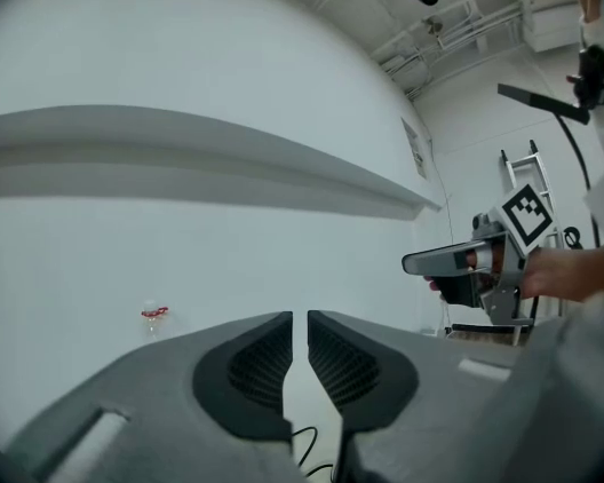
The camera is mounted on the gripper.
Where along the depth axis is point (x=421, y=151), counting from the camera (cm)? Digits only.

122.3

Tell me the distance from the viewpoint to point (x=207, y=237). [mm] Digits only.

406

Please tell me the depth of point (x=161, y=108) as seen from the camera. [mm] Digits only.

213

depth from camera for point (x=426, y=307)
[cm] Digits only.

126.8

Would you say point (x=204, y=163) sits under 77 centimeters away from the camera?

yes

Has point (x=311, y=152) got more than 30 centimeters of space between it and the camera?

yes

